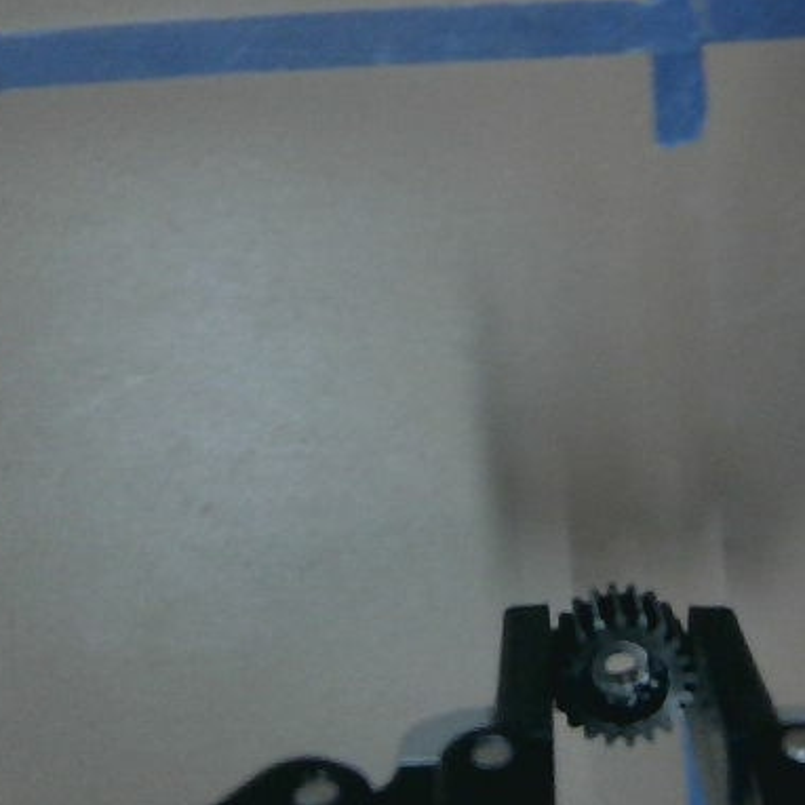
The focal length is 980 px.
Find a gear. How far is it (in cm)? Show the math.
Pixel: (622, 669)
Edges: (625, 588), (625, 740)
Span in the image = 740 - 588 = 152 px
True span ≈ 2.2 cm
Depth = focal length * true span / span in the image = 980 * 2.2 / 152 = 14.2 cm
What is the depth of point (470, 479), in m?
0.184
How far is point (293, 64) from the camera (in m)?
0.176
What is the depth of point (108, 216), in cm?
17.9
